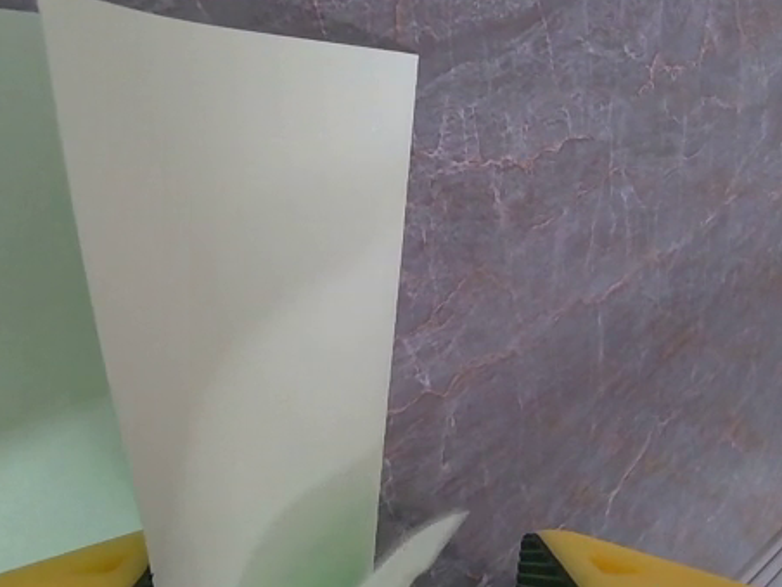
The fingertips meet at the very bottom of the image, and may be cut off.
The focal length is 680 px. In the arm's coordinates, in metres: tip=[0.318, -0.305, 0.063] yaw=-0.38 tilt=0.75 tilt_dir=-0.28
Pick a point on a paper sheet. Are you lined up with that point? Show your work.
Paper sheet: pixel (237, 160)
Where the gripper would land if lowered vertically: (180, 427)
Error right in the image ≈ 0.017 m
Error up in the image ≈ 0.048 m
Image right, in the arm's axes = (cos(yaw), sin(yaw)) = (cos(-0.38), sin(-0.38)) = (0.929, -0.371)
Image up, in the arm's axes = (-sin(yaw), cos(yaw)) = (0.371, 0.929)
Move = error right × image right + error up × image up = 0.017 × (0.929, -0.371) + 0.048 × (0.371, 0.929) = (0.034, 0.038) m
Goal = tip + move = (0.318, -0.305) + (0.034, 0.038) = (0.352, -0.267) m
Distance to move = √(0.034² + 0.038²) = 0.051 m
Lined up (within 0.02 m)? 0.051 ≥ 0.02, so no
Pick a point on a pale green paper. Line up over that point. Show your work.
Pale green paper: pixel (33, 470)
Where the gripper would land if lowered vertically: (180, 427)
Error right in the image ≈ -0.026 m
Error up in the image ≈ 0.003 m
Image right, in the arm's axes = (cos(yaw), sin(yaw)) = (cos(-0.38), sin(-0.38)) = (0.929, -0.371)
Image up, in the arm's axes = (-sin(yaw), cos(yaw)) = (0.371, 0.929)
Move = error right × image right + error up × image up = -0.026 × (0.929, -0.371) + 0.003 × (0.371, 0.929) = (-0.023, 0.012) m
Goal = tip + move = (0.318, -0.305) + (-0.023, 0.012) = (0.295, -0.293) m
Distance to move = √((-0.023)² + 0.012²) = 0.026 m
Lined up before the move (within 0.02 m)? 0.026 ≥ 0.02, so no
